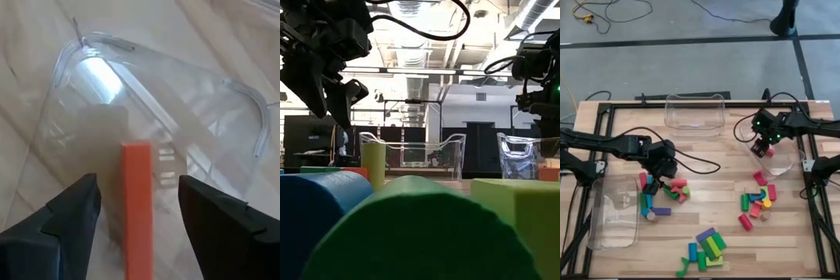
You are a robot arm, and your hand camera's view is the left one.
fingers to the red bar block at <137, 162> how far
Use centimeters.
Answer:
3.2
